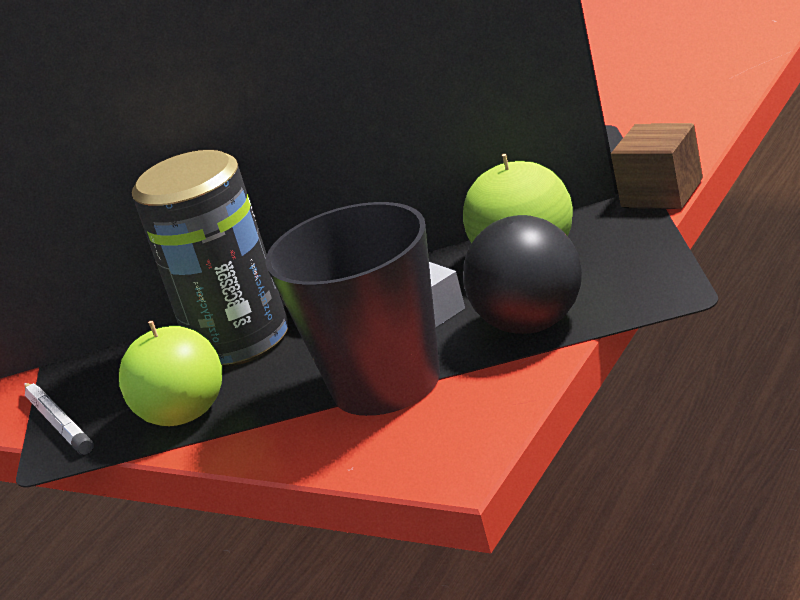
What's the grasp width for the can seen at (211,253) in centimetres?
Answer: 6.5
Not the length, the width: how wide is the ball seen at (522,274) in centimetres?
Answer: 6.8
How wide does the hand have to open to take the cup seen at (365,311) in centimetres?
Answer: 7.8
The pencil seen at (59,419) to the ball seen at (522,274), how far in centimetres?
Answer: 29.6
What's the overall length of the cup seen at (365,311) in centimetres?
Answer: 12.1
